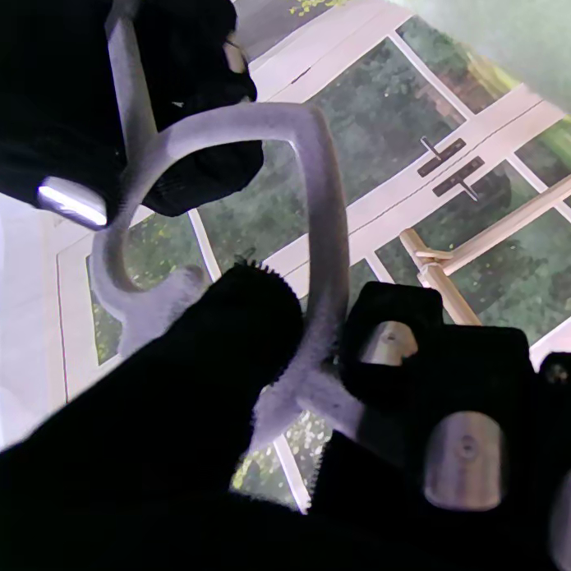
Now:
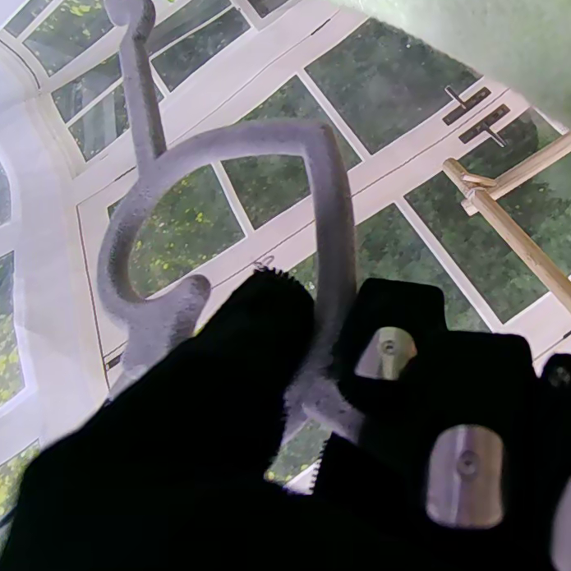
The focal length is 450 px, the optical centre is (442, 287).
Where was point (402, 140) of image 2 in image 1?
[377, 191]
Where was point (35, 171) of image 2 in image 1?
[19, 218]
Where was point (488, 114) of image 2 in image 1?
[462, 166]
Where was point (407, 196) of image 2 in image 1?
[378, 252]
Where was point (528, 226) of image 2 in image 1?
[498, 286]
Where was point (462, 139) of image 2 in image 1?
[436, 192]
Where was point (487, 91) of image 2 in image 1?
[462, 143]
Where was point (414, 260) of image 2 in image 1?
hidden
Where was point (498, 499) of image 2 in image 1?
on the gripper
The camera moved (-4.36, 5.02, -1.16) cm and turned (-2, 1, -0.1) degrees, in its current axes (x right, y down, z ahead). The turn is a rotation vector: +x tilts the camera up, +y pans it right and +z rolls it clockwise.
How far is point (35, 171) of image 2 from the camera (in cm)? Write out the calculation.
Match in image 1: (19, 218)
Lens distortion: too large to triangulate
Estimated depth ≈ 72.2 cm
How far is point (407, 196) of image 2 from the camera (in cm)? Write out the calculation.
Match in image 1: (378, 252)
Lens distortion: small
Without the rotation = (378, 252) rotated by (2, -1, 0.1) degrees = (370, 236)
Shift in y = 236 - 196 = 40 px
Pixels from centre = 236 - 287 = -51 px
Depth = (focal length · move down - pixels from centre · move ahead) / shift = (450 · 5.02 - (-51) · (-1.16)) / 40 = (2259 - 59.16) / 40 = 2199.84 / 40 = 55.0 cm
